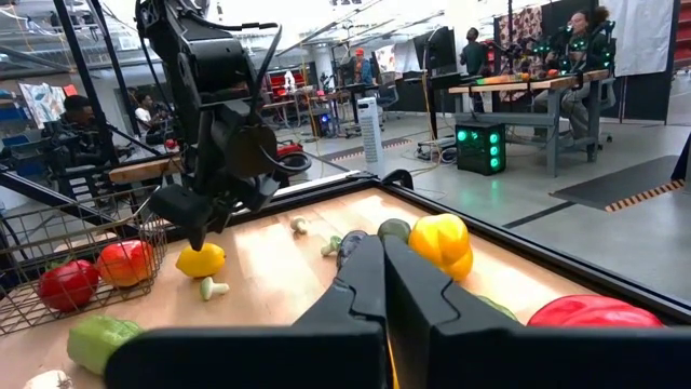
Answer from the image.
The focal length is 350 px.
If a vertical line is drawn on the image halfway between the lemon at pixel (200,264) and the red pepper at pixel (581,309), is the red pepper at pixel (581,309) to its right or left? Right
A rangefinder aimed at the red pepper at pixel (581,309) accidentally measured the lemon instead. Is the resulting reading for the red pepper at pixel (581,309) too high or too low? Too high
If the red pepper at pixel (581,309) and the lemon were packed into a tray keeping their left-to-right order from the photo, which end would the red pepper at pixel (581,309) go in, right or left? Right
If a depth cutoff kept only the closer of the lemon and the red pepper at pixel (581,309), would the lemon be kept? No
